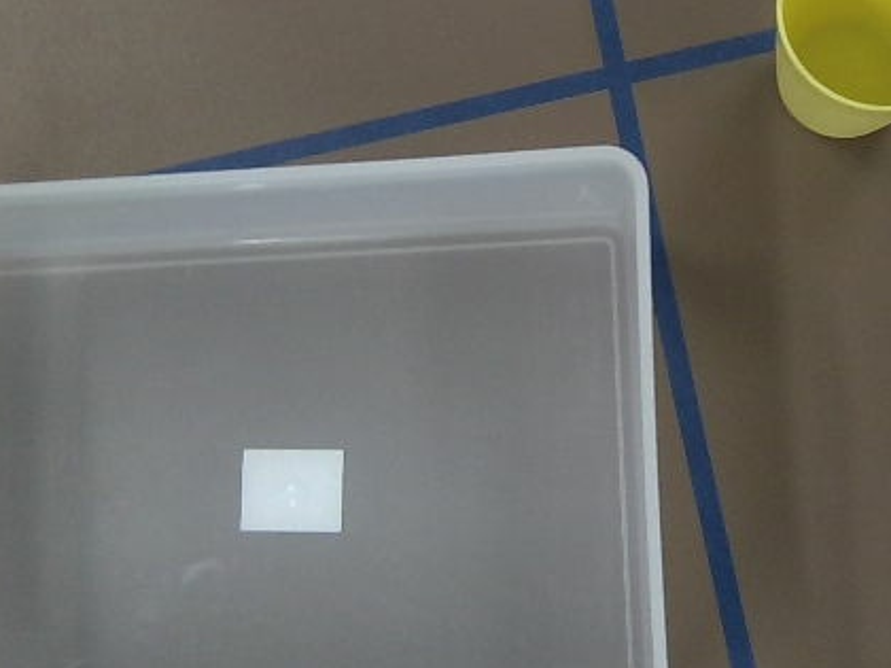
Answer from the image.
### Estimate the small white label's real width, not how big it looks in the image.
about 44 mm

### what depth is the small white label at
about 431 mm

